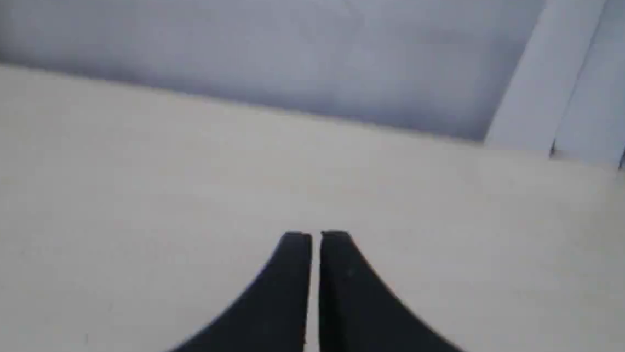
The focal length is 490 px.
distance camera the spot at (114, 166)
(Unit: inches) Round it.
20 in.
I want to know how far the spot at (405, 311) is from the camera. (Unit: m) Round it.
0.08 m.
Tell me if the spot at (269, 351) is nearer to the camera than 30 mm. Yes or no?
No.
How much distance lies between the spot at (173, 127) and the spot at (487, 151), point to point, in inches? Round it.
17 in.
